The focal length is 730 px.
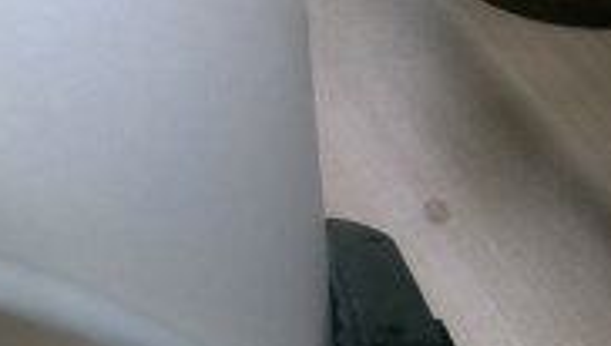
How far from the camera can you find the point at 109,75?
0.215 feet

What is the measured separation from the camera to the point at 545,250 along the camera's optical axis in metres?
0.174

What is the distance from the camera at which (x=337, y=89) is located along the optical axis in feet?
0.650

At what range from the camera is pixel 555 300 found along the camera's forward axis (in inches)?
6.66

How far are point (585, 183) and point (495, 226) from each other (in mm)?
23

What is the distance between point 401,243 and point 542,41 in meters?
0.064

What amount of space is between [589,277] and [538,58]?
57 mm

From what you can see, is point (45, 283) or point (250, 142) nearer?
point (45, 283)

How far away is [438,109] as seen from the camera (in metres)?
0.191

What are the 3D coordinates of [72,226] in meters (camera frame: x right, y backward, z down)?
(-0.017, -0.052, 0.004)

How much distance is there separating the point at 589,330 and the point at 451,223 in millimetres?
39

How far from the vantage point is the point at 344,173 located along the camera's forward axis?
7.43 inches

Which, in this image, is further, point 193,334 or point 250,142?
point 250,142

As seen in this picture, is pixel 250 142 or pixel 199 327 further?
pixel 250 142

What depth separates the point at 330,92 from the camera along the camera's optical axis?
0.198 metres

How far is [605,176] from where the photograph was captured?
0.585ft

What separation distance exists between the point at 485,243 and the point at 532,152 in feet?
0.084

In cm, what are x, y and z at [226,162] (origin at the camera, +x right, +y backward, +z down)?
(-0.8, -6.9, -0.1)

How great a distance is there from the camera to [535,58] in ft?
0.632

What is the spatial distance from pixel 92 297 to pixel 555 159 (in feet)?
0.501

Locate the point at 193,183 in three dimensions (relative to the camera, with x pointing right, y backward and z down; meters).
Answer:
(-0.010, -0.063, 0.001)
